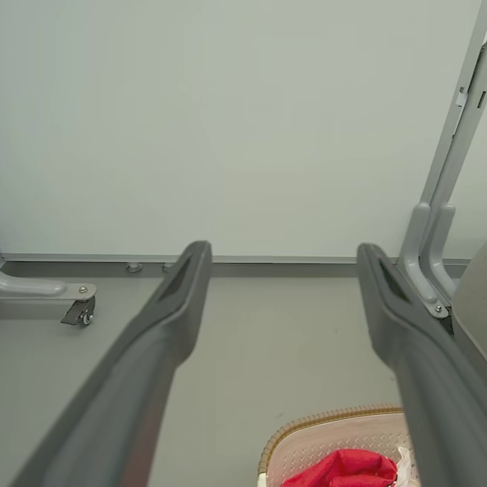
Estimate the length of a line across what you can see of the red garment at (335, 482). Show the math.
True size ≈ 13.5 cm
Endpoints: (284, 482), (394, 482)
Size in pixels = 394 − 284 = 110 px
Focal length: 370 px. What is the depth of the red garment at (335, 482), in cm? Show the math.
Depth = focal length × true size / size in pixels = 370 × 13.5 / 110 = 45.4 cm
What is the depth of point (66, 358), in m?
0.67
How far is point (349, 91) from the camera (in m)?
0.72
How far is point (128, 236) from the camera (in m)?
0.81
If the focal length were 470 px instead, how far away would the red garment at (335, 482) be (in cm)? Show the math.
Depth = focal length × true size / size in pixels = 470 × 13.5 / 110 = 57.7 cm
